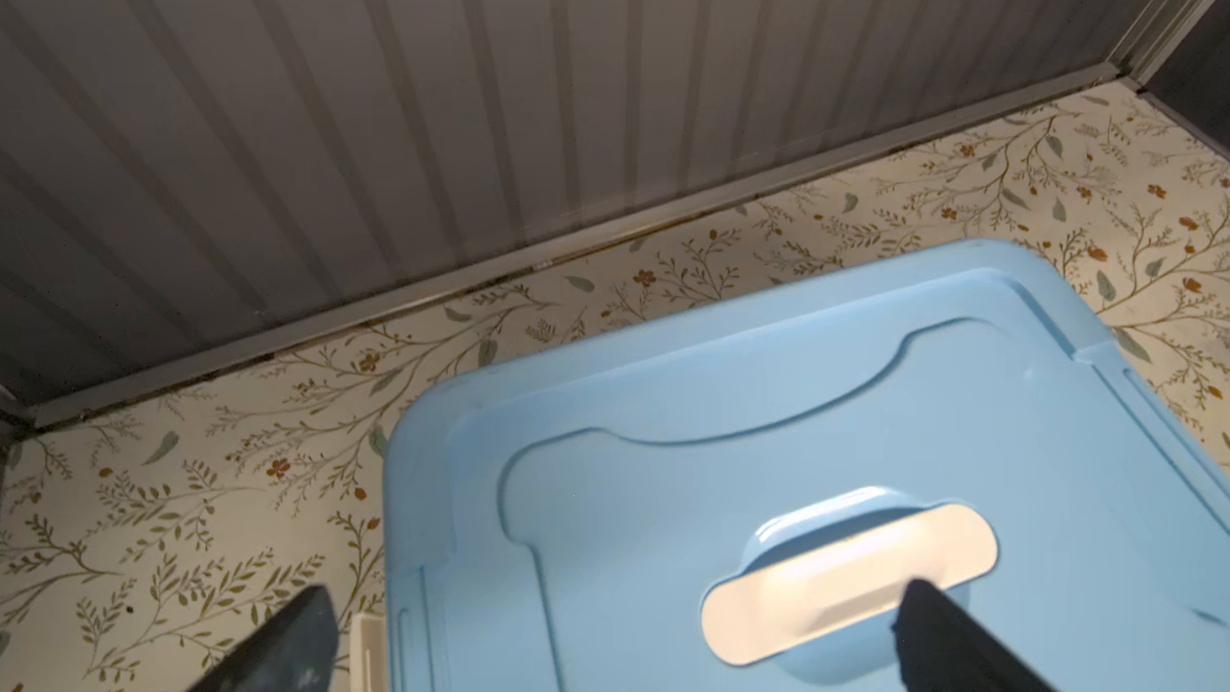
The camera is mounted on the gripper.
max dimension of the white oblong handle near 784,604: 11.7 centimetres
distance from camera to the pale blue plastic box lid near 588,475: 23.0 centimetres
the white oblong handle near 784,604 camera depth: 20.2 centimetres
